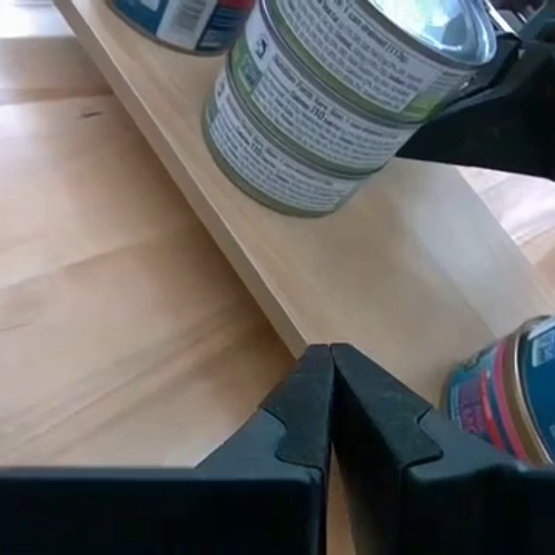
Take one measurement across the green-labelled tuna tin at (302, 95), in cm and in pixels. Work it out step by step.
Physical size: about 7.9 cm
Edges: (236, 43), (385, 162)
Size in pixels = sqrt((385 - 236)^2 + (162 - 43)^2) = 191 px
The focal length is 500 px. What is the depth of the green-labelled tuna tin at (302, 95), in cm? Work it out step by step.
Distance = focal length * physical size / size in pixels = 500 * 7.9 / 191 = 20.7 cm
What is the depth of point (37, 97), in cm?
24.7
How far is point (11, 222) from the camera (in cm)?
20.9
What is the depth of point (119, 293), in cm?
21.8
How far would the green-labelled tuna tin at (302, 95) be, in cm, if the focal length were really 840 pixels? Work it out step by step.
Distance = focal length * physical size / size in pixels = 840 * 7.9 / 191 = 34.7 cm
